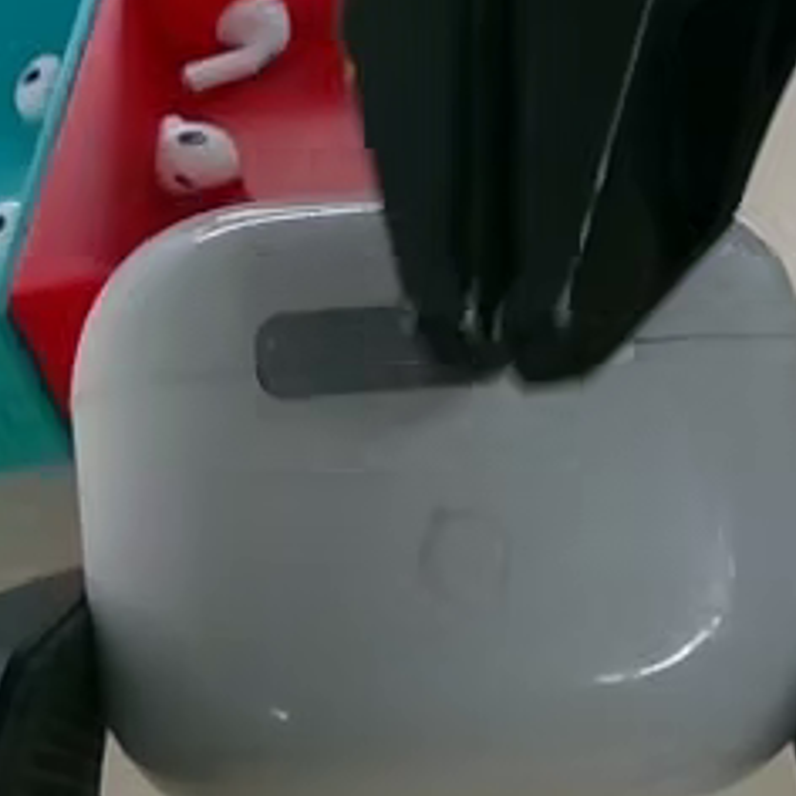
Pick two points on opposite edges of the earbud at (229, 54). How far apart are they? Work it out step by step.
Real span ~ 3.3 cm
Edge pixels: (195, 89), (281, 3)
Span in the image = sqrt((281 - 195)**2 + (89 - 3)**2) = 122 px
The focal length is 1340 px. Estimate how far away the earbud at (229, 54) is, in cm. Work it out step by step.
Distance from the camera = focal length * real span / span in the image = 1340 * 3.3 / 122 = 36.2 cm
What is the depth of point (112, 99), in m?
0.33
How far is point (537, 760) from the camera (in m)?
0.09
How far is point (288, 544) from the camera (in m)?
0.09
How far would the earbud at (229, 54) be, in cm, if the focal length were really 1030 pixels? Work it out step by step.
Distance from the camera = focal length * real span / span in the image = 1030 * 3.3 / 122 = 27.9 cm
